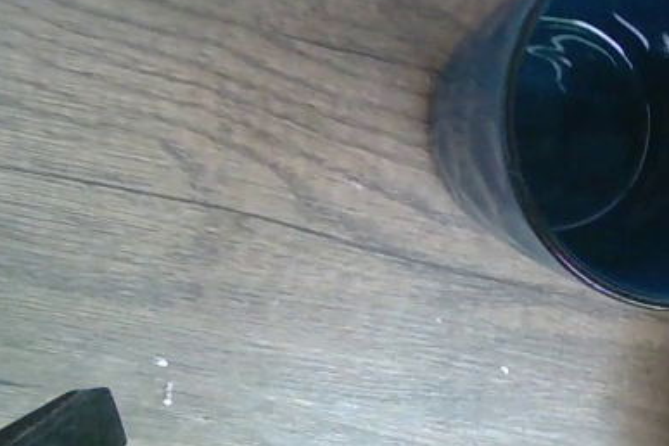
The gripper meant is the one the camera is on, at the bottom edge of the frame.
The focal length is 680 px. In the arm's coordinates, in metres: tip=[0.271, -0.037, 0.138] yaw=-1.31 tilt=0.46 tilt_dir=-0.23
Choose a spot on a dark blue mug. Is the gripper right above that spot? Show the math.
Dark blue mug: at (642, 121)
Spot straight below the gripper: (346, 273)
Gap right in the picture ≈ 0.100 m
Gap up in the picture ≈ 0.049 m
Picture right, in the arm's axes = (cos(yaw), sin(yaw)) = (cos(-1.31), sin(-1.31)) = (0.258, -0.966)
Picture up, in the arm's axes = (-sin(yaw), cos(yaw)) = (0.966, 0.258)
Move = gap right × picture right + gap up × picture up = 0.100 × (0.258, -0.966) + 0.049 × (0.966, 0.258) = (0.073, -0.084) m
Goal = tip + move = (0.271, -0.037) + (0.073, -0.084) = (0.344, -0.121) m
Distance to move = √(0.073² + (-0.084)²) = 0.111 m
Lined up (within 0.02 m)? 0.111 ≥ 0.02, so no
